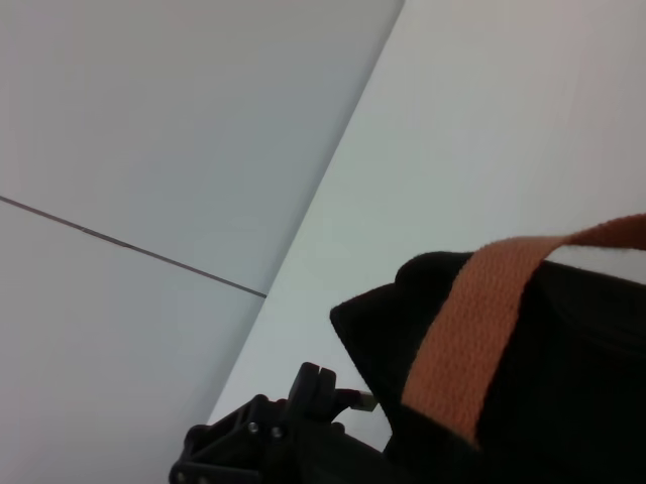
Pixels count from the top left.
Answer this for the image: the spot at pixel (238, 153) closer to the camera than the spot at pixel (557, 209)? Return a boolean.
false
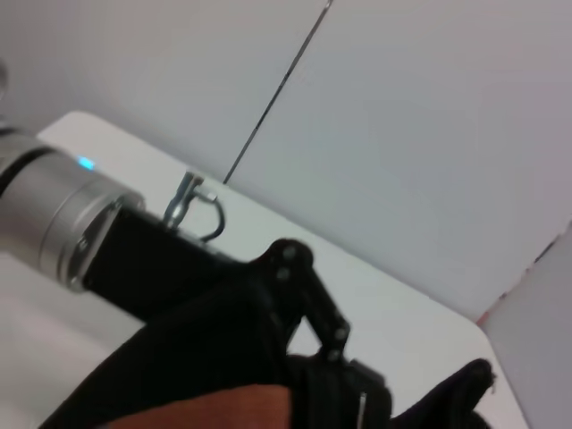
Answer this for the image: the spot at pixel (313, 163) closer to the camera than the spot at pixel (71, 146)? Return a boolean.
false
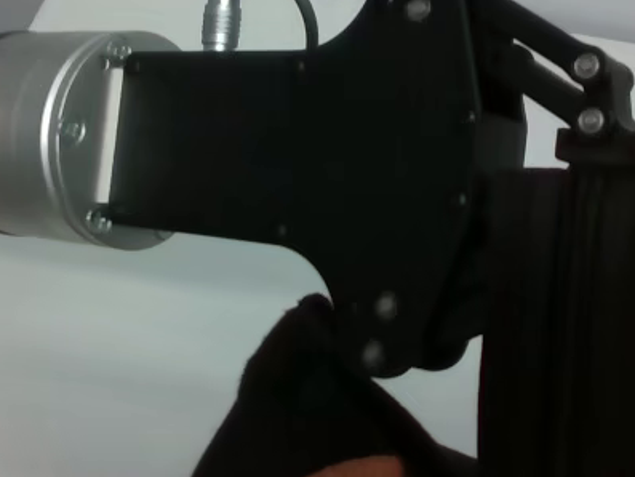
Answer this for the image: the spot at pixel (8, 460) closer to the camera than the spot at pixel (595, 218)? Return a boolean.
false
